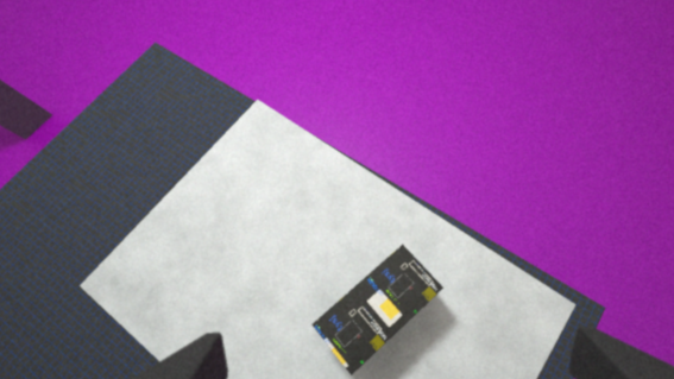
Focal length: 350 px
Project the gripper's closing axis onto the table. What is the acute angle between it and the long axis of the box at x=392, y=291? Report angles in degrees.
40 degrees
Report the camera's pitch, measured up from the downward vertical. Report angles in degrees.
23 degrees
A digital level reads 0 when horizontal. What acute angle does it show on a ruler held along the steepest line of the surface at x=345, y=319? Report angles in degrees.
0 degrees
